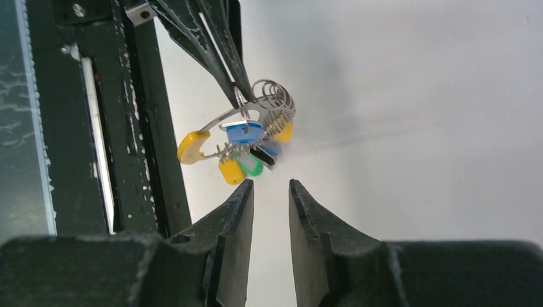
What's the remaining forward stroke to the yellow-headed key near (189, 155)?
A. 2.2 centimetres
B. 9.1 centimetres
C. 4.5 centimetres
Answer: C
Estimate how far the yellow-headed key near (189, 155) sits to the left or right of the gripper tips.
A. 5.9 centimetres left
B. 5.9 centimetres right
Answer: A
